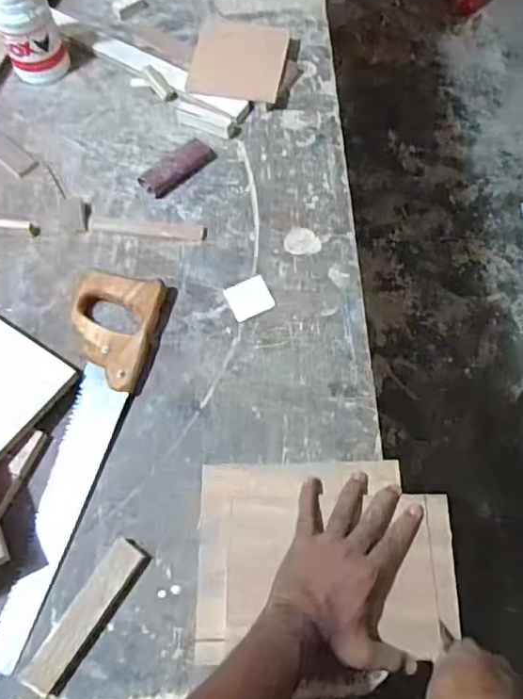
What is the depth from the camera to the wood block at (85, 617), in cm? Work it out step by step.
Opposite edges: (137, 545), (34, 693)
Actual span across the view ~ 17.4 cm
Span in the image = sqrt((137 - 34)**2 + (693 - 545)**2) = 180 px
Focal length ~ 580 px
Depth = focal length * actual span / span in the image = 580 * 17.4 / 180 = 56.1 cm
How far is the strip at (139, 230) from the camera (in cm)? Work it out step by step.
Opposite edges: (87, 226), (206, 235)
Actual span across the view ~ 15.3 cm
Span in the image = sqrt((206 - 87)**2 + (235 - 226)**2) = 119 px
Depth = focal length * actual span / span in the image = 580 * 15.3 / 119 = 74.6 cm
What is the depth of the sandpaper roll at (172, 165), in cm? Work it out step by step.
Opposite edges: (146, 191), (207, 145)
Actual span across the view ~ 10.3 cm
Span in the image = sqrt((207 - 146)**2 + (191 - 145)**2) = 76 px
Depth = focal length * actual span / span in the image = 580 * 10.3 / 76 = 78.6 cm
